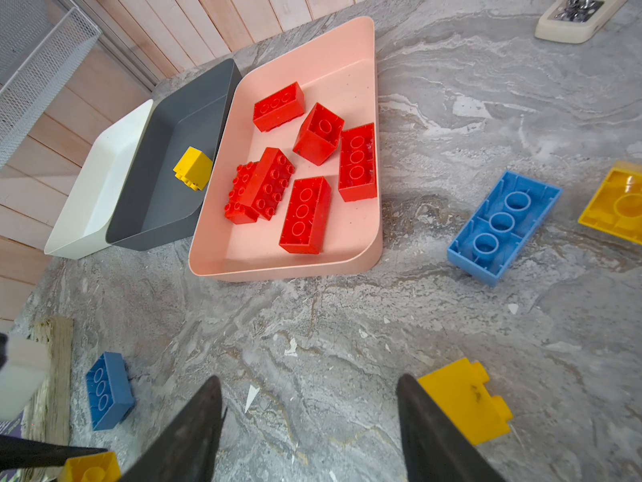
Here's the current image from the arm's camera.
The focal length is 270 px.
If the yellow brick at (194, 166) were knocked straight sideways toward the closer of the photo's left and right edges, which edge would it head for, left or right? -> left
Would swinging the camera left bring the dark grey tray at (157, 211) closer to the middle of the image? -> yes
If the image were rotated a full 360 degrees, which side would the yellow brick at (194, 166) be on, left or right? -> left
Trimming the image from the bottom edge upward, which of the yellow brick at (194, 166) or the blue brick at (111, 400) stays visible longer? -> the yellow brick
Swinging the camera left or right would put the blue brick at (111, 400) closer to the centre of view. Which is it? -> left
